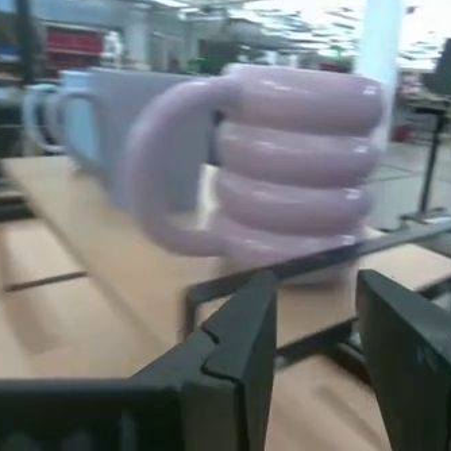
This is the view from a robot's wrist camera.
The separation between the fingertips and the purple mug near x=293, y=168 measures 4.1 inches.
